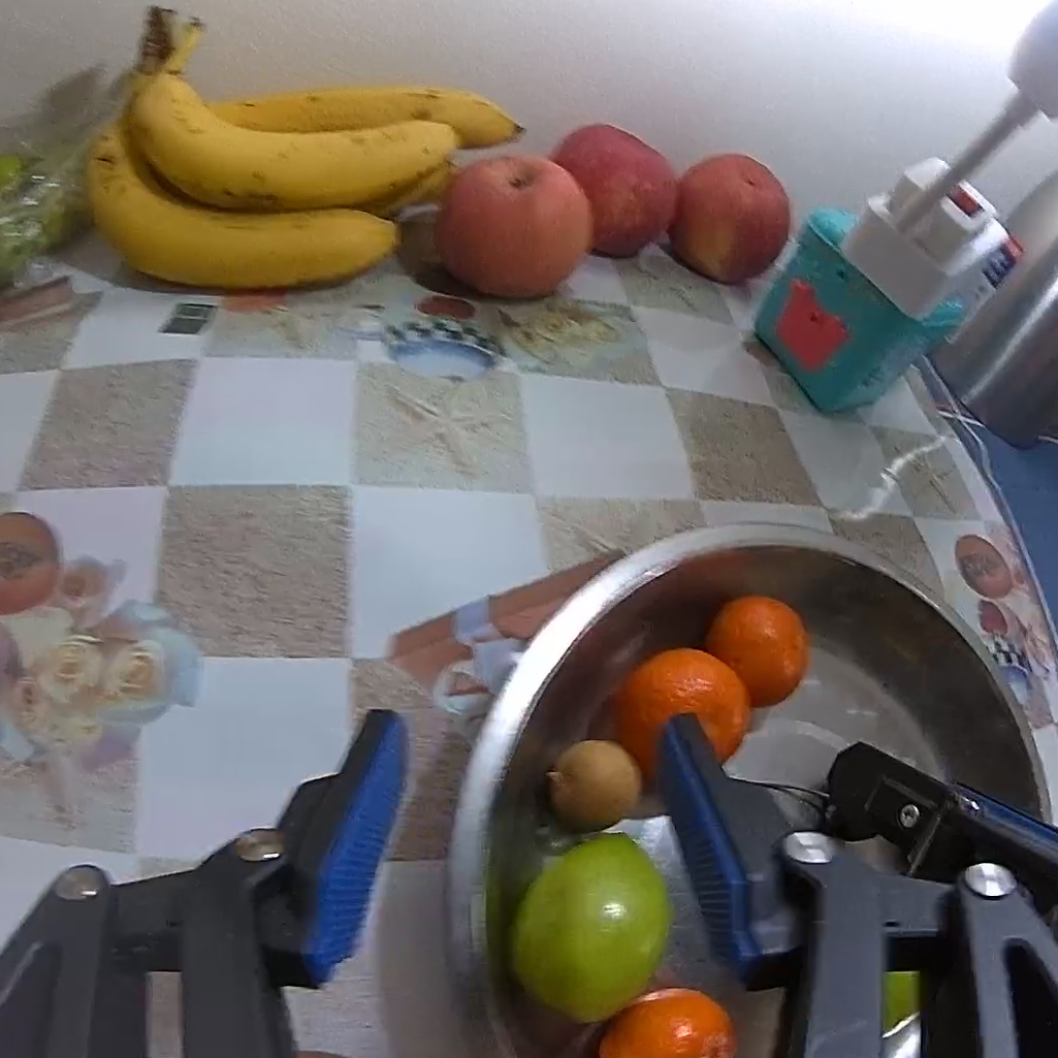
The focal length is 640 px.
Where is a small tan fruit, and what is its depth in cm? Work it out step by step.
Pixel: (592, 778)
Edges: (551, 805), (635, 763)
Apparent size = sqrt((635 - 551)**2 + (805 - 763)**2) = 94 px
Actual size ~ 2.6 cm
Depth = focal length * actual size / apparent size = 640 * 2.6 / 94 = 17.7 cm
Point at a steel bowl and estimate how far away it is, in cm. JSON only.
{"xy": [902, 680], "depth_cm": 21.5}
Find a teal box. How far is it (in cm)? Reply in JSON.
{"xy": [838, 335], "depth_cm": 26.6}
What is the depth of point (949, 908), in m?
0.063
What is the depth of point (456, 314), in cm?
26.5
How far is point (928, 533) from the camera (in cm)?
27.2
